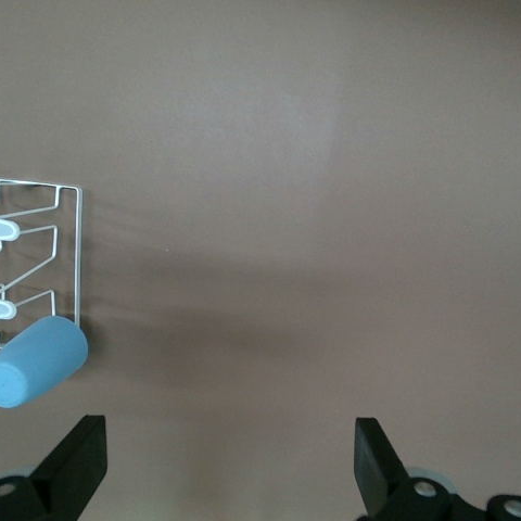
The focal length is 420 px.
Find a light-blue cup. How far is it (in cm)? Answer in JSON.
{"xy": [50, 350], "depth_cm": 47.8}
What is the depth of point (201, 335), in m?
0.591
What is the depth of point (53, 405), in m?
0.603
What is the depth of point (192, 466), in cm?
63.3
